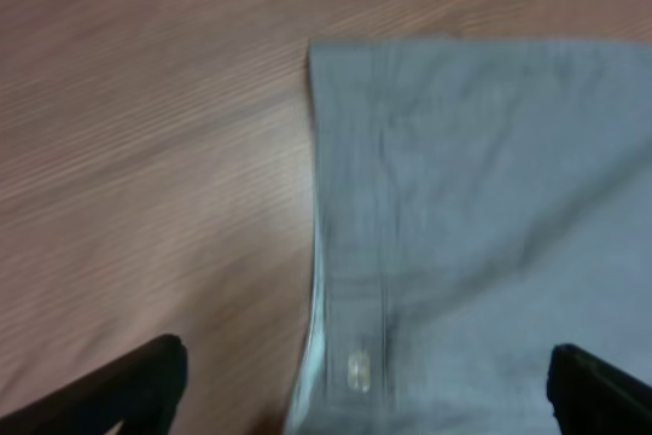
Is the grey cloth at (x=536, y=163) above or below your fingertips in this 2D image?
The grey cloth at (x=536, y=163) appears above the fingertips in the 2D image.

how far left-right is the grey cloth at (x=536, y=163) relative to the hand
Probably 12 cm to the right.

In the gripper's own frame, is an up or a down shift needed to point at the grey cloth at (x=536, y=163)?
Move down.

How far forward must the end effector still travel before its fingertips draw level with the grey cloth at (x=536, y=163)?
About 21 cm along the axis.

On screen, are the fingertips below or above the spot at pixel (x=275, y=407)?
The fingertips appear above the spot at pixel (x=275, y=407) in the shot.

